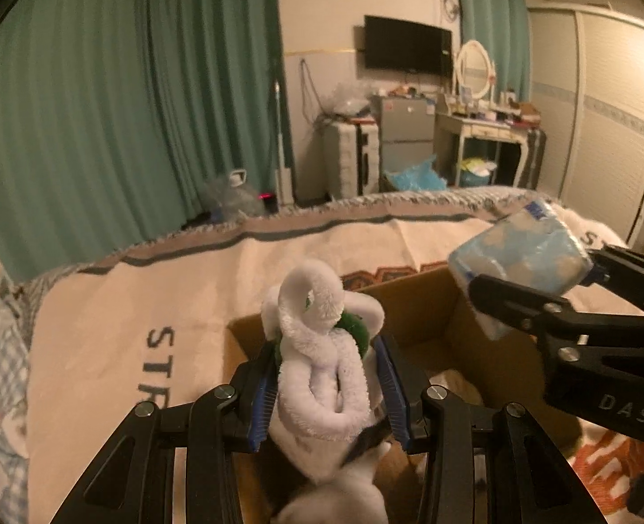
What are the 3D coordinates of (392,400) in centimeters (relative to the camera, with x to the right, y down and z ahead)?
(2.4, 4.6, 8.2)

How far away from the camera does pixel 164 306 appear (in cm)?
33.1

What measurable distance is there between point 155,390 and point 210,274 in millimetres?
183

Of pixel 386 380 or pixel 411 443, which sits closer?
pixel 411 443

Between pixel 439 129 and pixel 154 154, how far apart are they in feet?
6.544

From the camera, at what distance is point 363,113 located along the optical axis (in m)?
1.493

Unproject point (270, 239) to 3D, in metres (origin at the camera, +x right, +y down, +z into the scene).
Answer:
(-0.080, -0.036, 0.425)

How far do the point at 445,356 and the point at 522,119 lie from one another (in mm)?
2298

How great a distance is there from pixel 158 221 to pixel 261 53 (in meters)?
1.329

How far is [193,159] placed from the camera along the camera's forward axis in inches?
69.66

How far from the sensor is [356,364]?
3.51 inches

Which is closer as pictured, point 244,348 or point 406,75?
point 244,348

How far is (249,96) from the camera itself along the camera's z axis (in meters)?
1.639

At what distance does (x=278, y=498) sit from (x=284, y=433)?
0.072m

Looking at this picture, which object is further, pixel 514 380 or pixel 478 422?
pixel 514 380

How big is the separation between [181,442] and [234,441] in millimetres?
17

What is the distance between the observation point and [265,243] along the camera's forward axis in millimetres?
418

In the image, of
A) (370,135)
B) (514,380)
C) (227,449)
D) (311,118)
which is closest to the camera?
(227,449)

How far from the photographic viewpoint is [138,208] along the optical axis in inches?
48.18

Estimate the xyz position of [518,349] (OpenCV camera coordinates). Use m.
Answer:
(0.152, 0.067, 0.165)

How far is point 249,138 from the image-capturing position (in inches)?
71.28

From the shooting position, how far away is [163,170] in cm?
157.9

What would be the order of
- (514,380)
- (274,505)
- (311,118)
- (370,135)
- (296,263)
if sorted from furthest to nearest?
(311,118) > (370,135) > (296,263) > (514,380) > (274,505)
